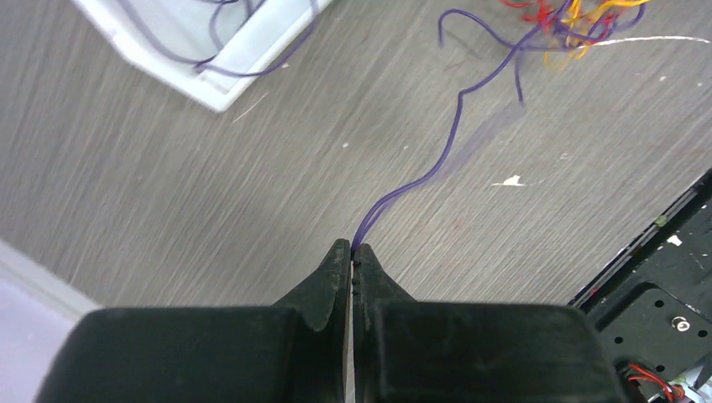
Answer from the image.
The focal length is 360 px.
In this image, the depth of point (671, 206) is roughly 259 mm.
Of point (624, 242) and point (205, 262), the one nearer the lens is point (624, 242).
The scene depth at point (143, 72) is 284 mm.
The estimated depth of point (515, 272) from the camera is 287 mm.
